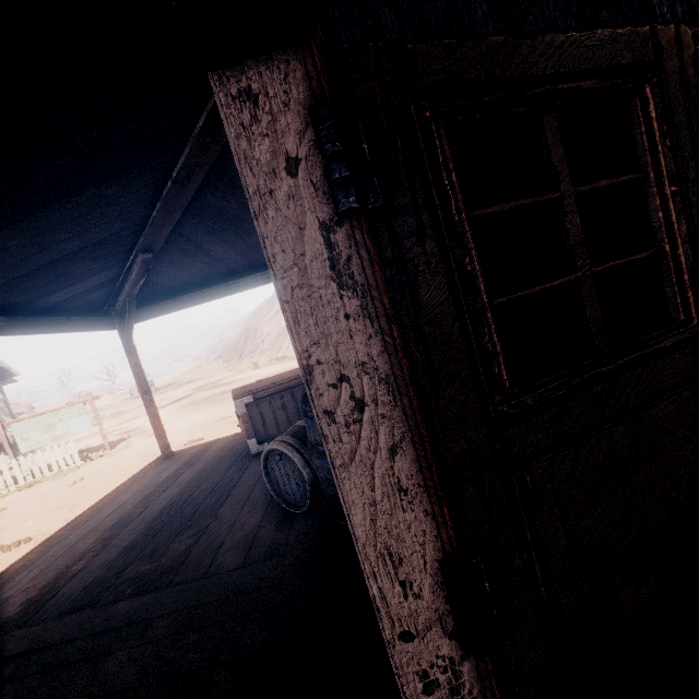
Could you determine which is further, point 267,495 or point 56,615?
point 267,495

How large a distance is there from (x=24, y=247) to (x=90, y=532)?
300 centimetres

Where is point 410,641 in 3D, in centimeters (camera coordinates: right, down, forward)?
(19, 94, 112)

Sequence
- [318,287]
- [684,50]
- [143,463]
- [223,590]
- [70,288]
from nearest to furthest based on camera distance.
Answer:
[318,287]
[684,50]
[223,590]
[70,288]
[143,463]

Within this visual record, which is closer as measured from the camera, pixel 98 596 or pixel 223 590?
pixel 223 590

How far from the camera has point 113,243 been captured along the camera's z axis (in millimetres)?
3797

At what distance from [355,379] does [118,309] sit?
579cm

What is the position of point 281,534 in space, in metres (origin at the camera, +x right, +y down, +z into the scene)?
(-0.52, 1.42, 2.68)

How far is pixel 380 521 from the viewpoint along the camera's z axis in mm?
1083

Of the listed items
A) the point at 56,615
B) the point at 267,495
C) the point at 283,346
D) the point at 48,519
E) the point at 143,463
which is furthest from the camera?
the point at 283,346

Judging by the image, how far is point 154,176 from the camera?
117 inches

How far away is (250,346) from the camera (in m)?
56.6

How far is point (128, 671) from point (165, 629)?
0.23 m

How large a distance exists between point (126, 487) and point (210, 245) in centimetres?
369

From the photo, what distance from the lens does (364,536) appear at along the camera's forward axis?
1.09 m

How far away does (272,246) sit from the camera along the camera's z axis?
101 cm

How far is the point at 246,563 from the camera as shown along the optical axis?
2451 mm

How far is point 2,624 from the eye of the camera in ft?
8.48

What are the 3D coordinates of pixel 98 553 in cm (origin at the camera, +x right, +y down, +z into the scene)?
(-234, 190, 326)

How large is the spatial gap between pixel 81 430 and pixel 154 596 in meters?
14.5

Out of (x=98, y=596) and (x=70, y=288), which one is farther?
(x=70, y=288)

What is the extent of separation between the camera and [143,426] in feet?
58.5

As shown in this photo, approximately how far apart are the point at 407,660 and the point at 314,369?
3.25 ft
